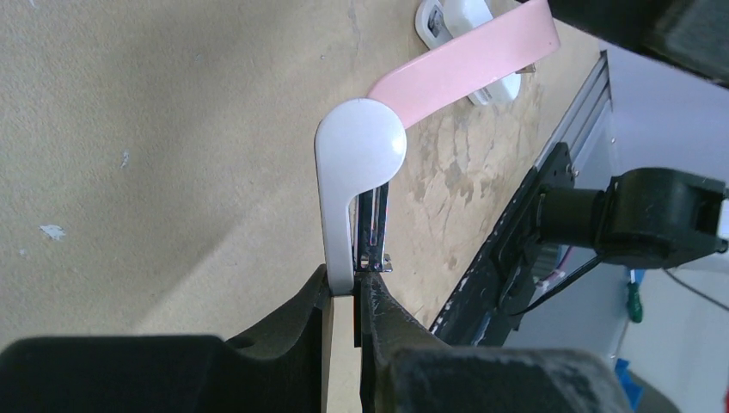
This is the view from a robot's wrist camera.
point 170,89 minus the stapler at 361,146 depth - 5.6 cm
depth of point 489,167 - 35.5 cm
distance to point 691,368 minus distance to point 143,252 - 192.8 cm
